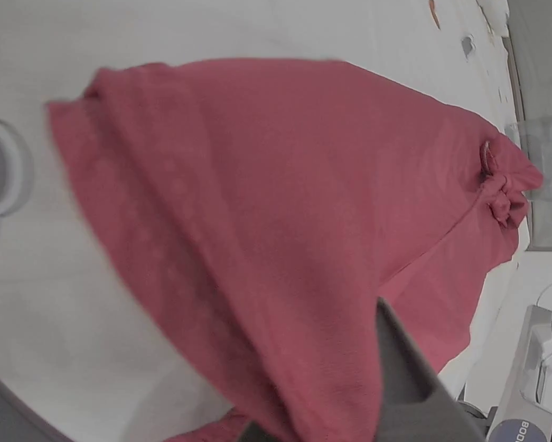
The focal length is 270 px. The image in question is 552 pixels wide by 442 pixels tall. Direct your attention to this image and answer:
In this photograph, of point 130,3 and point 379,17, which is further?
point 379,17

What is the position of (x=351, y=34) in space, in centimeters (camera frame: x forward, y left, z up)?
(13.8, -4.1, 11.3)

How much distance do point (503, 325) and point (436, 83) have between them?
530 millimetres

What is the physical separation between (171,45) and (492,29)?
2.818 ft

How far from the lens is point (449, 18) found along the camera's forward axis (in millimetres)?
255

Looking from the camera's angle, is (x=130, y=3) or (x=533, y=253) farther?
(x=533, y=253)

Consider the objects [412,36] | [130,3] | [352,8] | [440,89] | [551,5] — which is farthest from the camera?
[551,5]

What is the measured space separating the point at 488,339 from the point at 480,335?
96 mm

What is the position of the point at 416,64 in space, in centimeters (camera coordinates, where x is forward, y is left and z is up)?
(19.2, -12.0, 13.5)

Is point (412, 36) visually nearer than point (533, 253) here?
Yes

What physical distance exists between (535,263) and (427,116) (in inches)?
36.84

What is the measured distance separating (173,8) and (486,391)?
553mm

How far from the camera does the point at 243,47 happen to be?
0.327ft

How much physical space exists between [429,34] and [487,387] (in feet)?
1.703

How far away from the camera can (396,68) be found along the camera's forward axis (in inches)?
6.76

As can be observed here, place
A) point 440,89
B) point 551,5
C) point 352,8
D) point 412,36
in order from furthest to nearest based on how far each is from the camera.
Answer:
point 551,5
point 440,89
point 412,36
point 352,8

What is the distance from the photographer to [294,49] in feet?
0.376

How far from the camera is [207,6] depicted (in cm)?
8.8

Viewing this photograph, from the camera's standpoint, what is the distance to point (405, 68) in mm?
180

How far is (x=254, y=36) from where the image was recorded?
0.333 feet

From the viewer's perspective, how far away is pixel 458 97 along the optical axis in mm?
262

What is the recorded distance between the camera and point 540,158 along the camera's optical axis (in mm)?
460

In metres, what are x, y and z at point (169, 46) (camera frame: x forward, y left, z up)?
(0.083, 0.040, 0.057)
